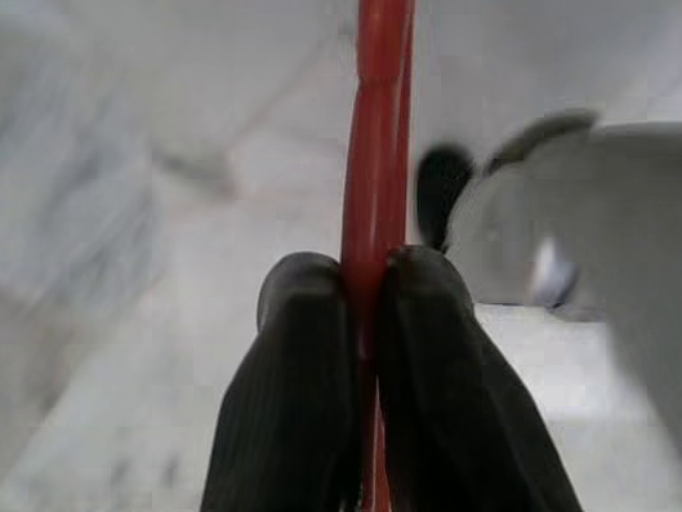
1. Please tell me the depth of pixel x=272, y=186 as seen from the camera.
a: 62.3 centimetres
b: 30.4 centimetres
a
2. Is the distance from the camera to pixel x=365, y=139 smaller than the distance from the camera to pixel x=116, y=346?
a: Yes
b: No
a
3. How far is it from pixel x=103, y=335 over to pixel x=116, y=346?
a: 6.7 centimetres
b: 3.8 centimetres
c: 2.1 centimetres
d: 11.9 centimetres
c
4. distance from camera to pixel x=169, y=360?
a: 41.2 centimetres
b: 174.9 centimetres
c: 66.7 centimetres
d: 108.0 centimetres
c
5. For this image, determine the depth of pixel x=145, y=182.
a: 97.2 centimetres
b: 62.8 centimetres
c: 40.6 centimetres
d: 26.3 centimetres
b
6. What's the as-the-crow-flies distance from pixel x=365, y=139 to pixel x=145, y=182?
a: 14.6 centimetres
b: 7.3 centimetres
c: 29.4 centimetres
d: 59.1 centimetres
d
